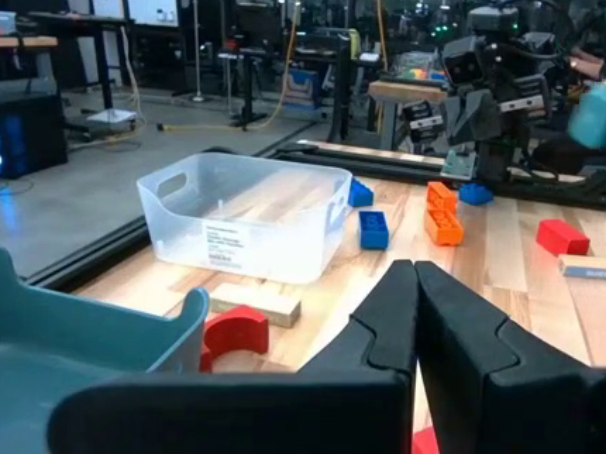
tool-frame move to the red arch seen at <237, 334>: left: 4.2 inches, down: 5.8 inches, forward: 7.2 inches
